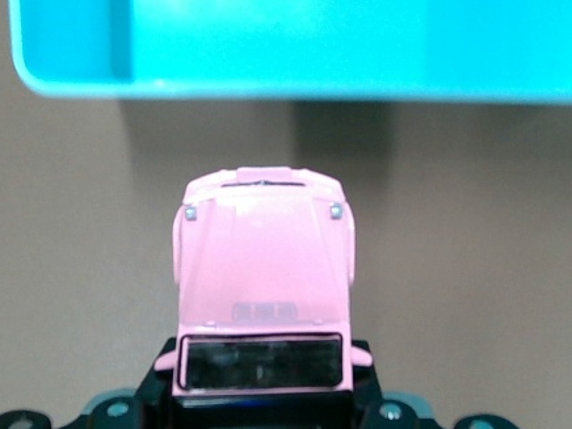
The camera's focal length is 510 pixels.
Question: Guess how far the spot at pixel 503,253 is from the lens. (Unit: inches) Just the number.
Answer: 13.2

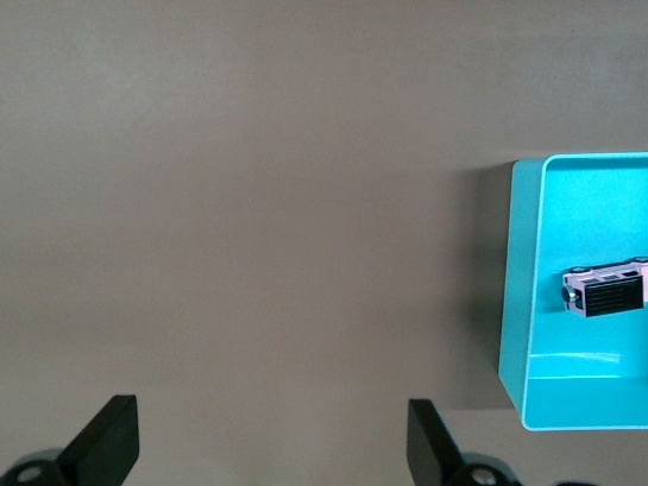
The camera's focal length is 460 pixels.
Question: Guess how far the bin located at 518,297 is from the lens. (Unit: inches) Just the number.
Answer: 22.5

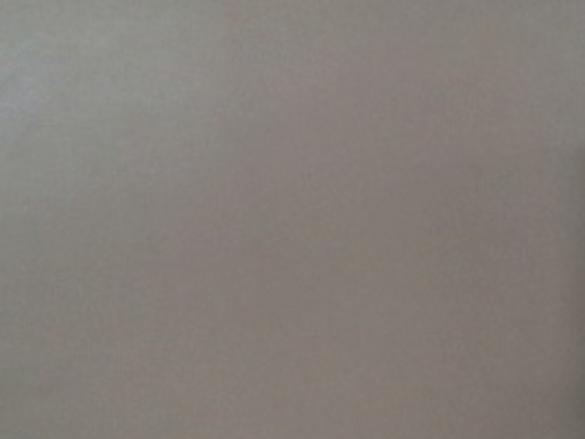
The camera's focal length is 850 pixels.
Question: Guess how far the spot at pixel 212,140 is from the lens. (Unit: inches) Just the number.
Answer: 23.3

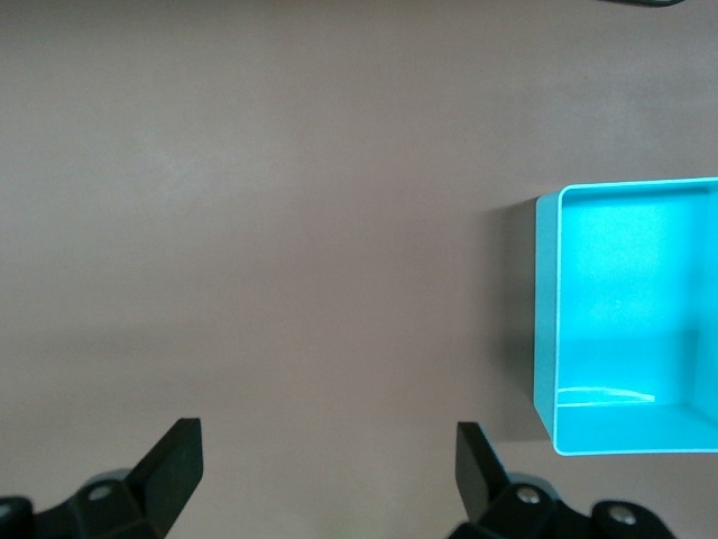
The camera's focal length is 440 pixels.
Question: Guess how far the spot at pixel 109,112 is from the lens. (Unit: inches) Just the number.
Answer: 22.9

